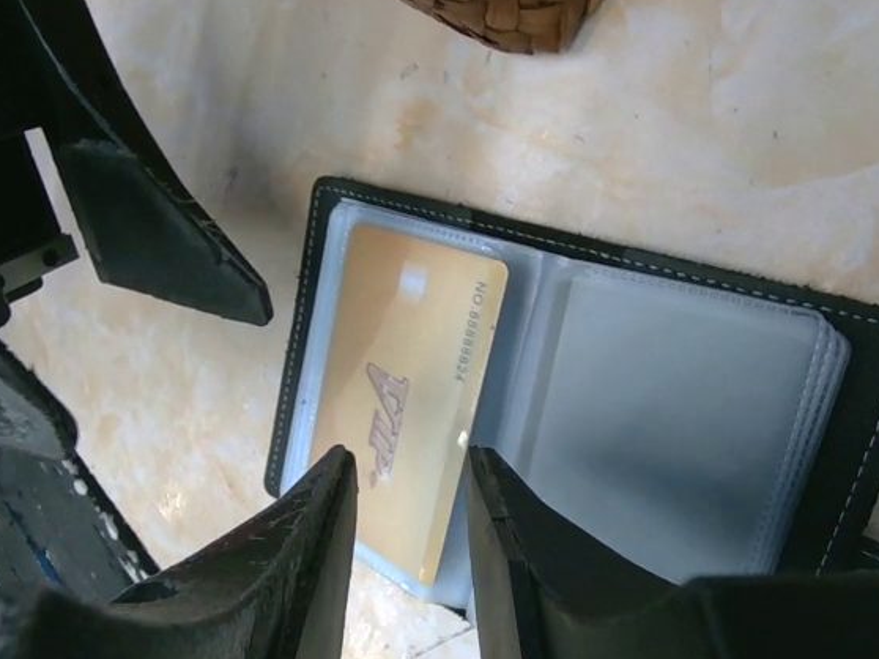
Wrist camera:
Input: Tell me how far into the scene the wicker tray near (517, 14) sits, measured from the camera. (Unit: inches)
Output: 5.6 inches.
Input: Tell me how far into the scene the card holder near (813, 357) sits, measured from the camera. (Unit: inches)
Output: 4.8 inches.
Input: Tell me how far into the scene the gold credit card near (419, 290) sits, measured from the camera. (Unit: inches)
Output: 6.9 inches.
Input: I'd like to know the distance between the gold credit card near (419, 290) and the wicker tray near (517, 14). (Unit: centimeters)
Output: 6.7 centimeters.
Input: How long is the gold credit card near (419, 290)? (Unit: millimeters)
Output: 84 millimeters.
